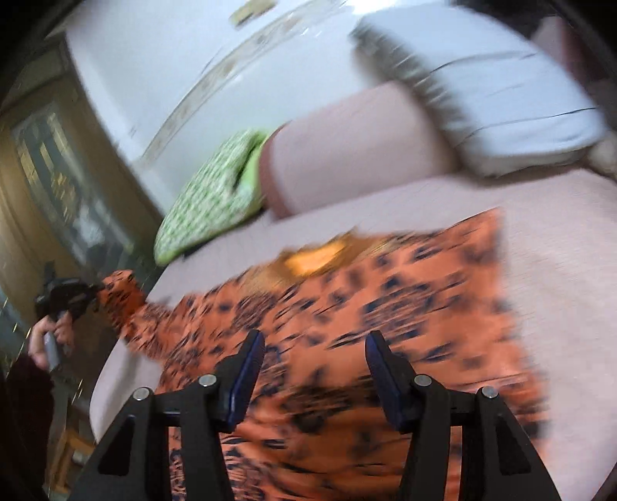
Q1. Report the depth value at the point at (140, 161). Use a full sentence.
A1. The photo places the point at (140, 161) at a depth of 92.3 centimetres.

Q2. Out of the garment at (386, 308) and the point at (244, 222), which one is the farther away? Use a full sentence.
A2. Between the point at (244, 222) and the garment at (386, 308), the one that lies farther from the camera is the point at (244, 222).

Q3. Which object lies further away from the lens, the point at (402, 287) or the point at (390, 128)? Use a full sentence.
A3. Between the point at (402, 287) and the point at (390, 128), the greater distance from the camera belongs to the point at (390, 128).

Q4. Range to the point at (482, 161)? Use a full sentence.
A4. From the viewpoint of this photo, the point at (482, 161) is 22.7 centimetres away.

